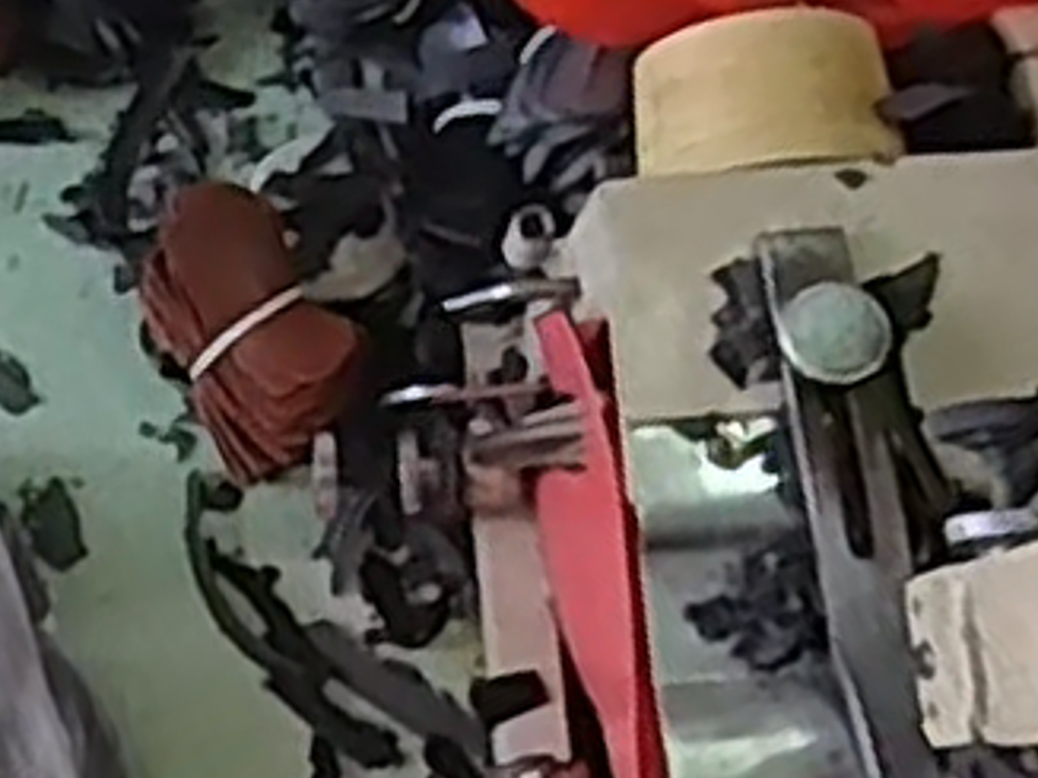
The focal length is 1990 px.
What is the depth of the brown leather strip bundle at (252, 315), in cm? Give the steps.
Opposite edges: (170, 202), (316, 444)
Real size ≈ 8.3 cm
Apparent size = √((316 - 170)² + (444 - 202)²) = 283 px
Distance = focal length × real size / apparent size = 1990 × 8.3 / 283 = 58.4 cm
